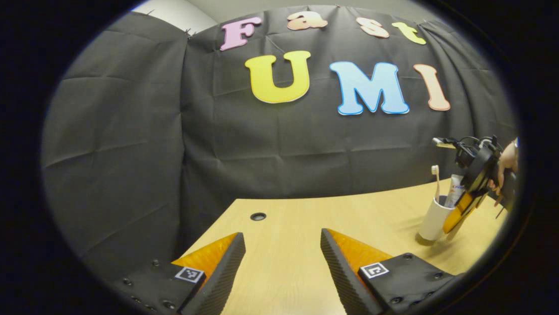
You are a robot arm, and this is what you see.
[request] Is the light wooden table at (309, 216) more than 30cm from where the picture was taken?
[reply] Yep
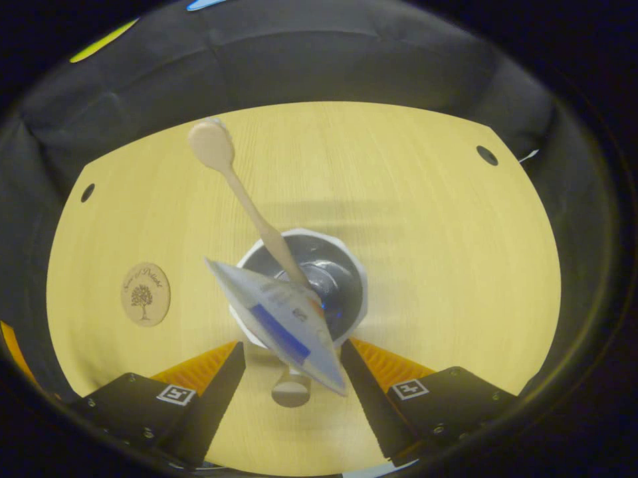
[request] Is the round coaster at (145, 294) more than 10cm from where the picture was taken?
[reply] Yep
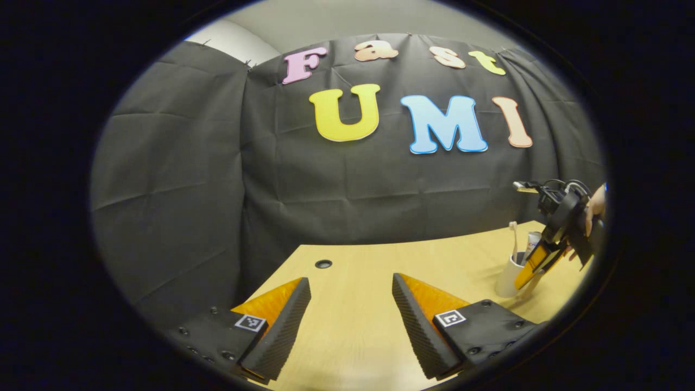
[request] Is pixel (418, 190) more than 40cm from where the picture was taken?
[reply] Yep
